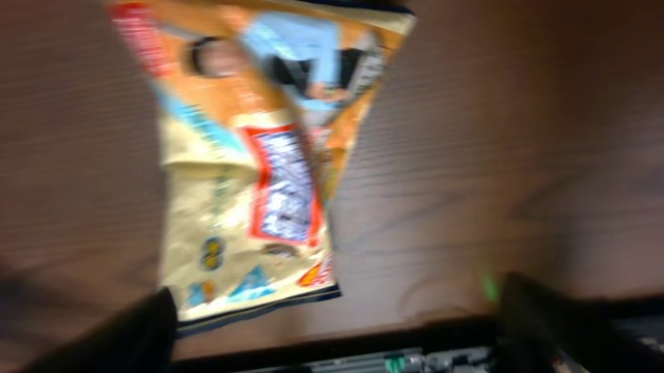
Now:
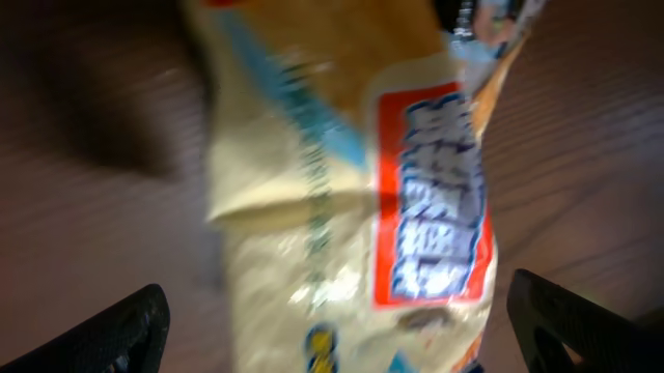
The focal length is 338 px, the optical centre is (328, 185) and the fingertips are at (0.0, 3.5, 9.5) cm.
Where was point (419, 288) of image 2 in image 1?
[277, 231]
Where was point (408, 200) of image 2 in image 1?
[273, 180]
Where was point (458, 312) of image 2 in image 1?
[301, 251]
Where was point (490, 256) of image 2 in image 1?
[320, 223]
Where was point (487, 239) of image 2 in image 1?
[316, 213]
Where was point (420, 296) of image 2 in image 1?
[277, 236]
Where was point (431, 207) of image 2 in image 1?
[289, 186]
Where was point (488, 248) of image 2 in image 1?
[318, 218]
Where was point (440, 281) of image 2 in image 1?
[291, 230]
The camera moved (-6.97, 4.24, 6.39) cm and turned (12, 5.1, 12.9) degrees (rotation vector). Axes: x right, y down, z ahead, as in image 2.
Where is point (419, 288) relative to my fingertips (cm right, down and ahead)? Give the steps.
Same point in image 1: (277, 231)
Lens distortion: small
With the camera's turn undone = (277, 231) rotated by (-12, -5.1, -12.9) degrees = (263, 322)
Disparity in x = 263 − 419 = -156 px
Pixels from centre = 263 − 328 = -65 px
Depth = (focal length × move right − pixels from centre × move ahead) / disparity = (338 × (-6.97) − (-65) × 6.39) / (-156) = (-2355.86 − (-415.35)) / (-156) = -1940.51 / (-156) = 12.4 cm
Right of the camera = (x − centre x) × depth / focal length = (419 − 328) × 12.4 / 338 = 3.3 cm
Down from the camera = (y − centre y) × depth / focal length = (288 − 185) × 12.4 / 338 = 3.8 cm
From the fingertips = (right, down, depth) − fingertips = (3.3, 3.8, 12.4) − (0.0, 3.5, 9.5) = (3.3, 0.3, 2.9) cm
Is that point where the fingertips would close? no
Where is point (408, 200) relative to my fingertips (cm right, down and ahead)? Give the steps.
Same point in image 1: (273, 180)
Lens distortion: small
With the camera's turn undone = (273, 180) rotated by (-12, -5.1, -12.9) degrees = (249, 268)
Disparity in x = 249 − 408 = -159 px
Pixels from centre = 249 − 328 = -79 px
Depth = (focal length × move right − pixels from centre × move ahead) / disparity = (338 × (-6.97) − (-79) × 6.39) / (-159) = (-2355.86 − (-504.81)) / (-159) = -1851.05 / (-159) = 11.6 cm
Right of the camera = (x − centre x) × depth / focal length = (408 − 328) × 11.6 / 338 = 2.7 cm
Down from the camera = (y − centre y) × depth / focal length = (200 − 185) × 11.6 / 338 = 0.5 cm
From the fingertips = (right, down, depth) − fingertips = (2.7, 0.5, 11.6) − (0.0, 3.5, 9.5) = (2.7, -3.0, 2.1) cm
Is that point where the fingertips would close? no
